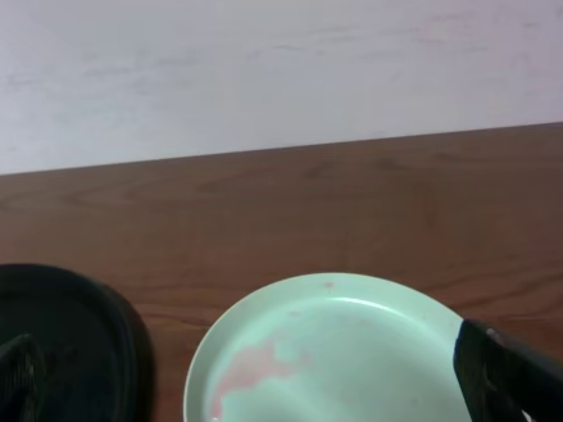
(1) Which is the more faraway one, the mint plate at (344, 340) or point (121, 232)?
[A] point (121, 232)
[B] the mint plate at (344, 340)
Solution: A
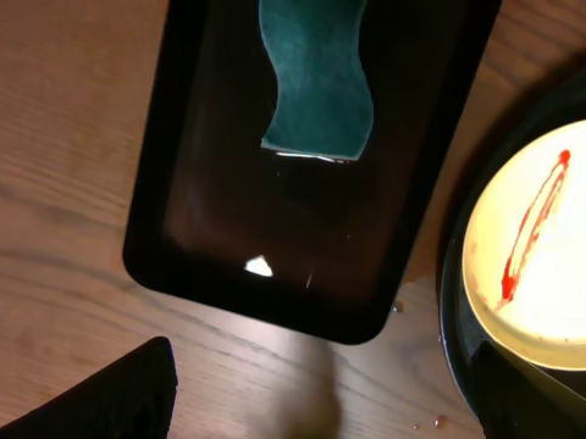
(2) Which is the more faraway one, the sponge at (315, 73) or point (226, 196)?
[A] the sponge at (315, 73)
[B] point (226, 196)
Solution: B
